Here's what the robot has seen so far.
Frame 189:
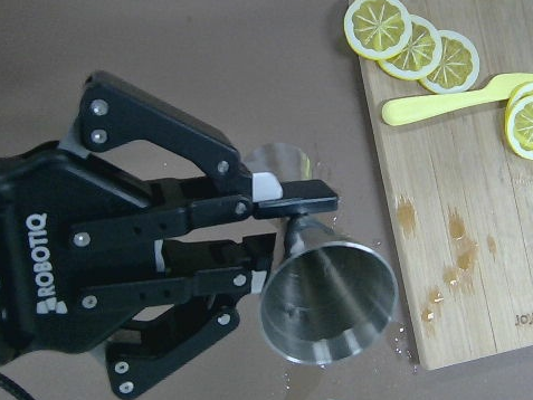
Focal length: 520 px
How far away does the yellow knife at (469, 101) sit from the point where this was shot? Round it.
Approx. 17 inches.

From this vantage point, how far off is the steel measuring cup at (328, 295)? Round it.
Approx. 8 inches.

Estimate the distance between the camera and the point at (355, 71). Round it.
Approx. 18 inches.

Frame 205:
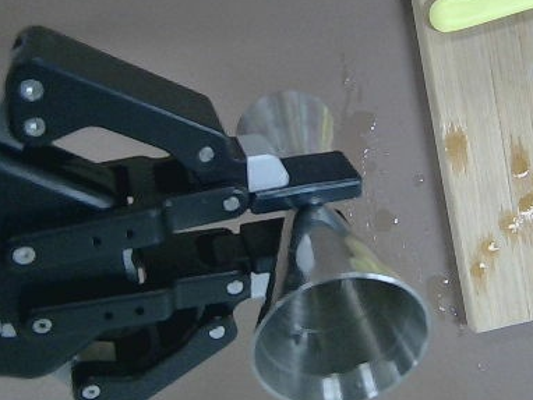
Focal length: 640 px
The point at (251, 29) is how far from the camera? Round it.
Approx. 17 inches.

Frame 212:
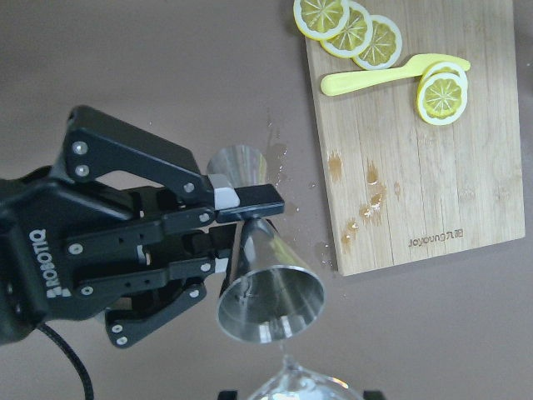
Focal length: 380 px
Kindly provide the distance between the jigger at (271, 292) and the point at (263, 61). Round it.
Approx. 12 inches.

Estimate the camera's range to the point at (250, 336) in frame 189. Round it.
Approx. 17 inches.

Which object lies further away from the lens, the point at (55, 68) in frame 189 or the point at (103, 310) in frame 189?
The point at (55, 68) in frame 189.

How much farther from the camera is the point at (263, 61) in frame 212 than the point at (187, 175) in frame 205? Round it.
9 inches.

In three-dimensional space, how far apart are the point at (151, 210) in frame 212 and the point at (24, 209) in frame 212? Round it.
Approx. 2 inches.

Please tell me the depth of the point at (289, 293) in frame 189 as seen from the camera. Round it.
Approx. 8 inches.

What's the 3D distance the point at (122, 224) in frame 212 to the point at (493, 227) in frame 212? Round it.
Approx. 18 inches.

